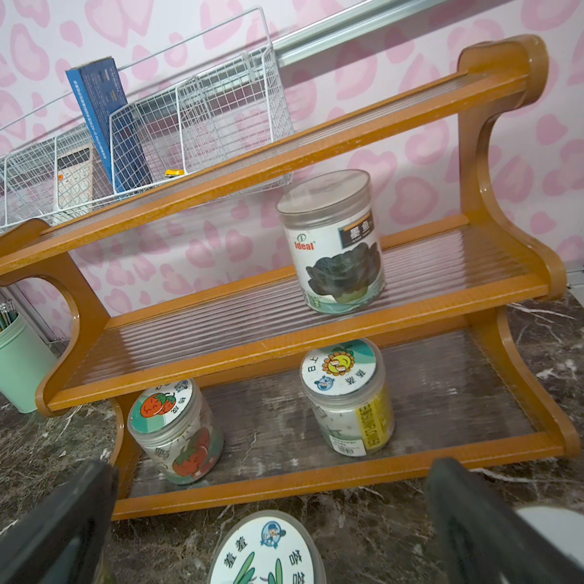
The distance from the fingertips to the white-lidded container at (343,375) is 9.4 inches.
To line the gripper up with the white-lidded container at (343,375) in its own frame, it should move 2.9 inches to the right and 4.8 inches down.
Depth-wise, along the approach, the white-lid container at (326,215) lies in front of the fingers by 7.8 inches.
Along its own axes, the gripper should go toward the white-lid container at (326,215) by 1.8 inches to the right and 0.9 inches up.
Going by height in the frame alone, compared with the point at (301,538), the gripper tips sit higher.
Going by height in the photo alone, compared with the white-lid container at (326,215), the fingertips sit lower.
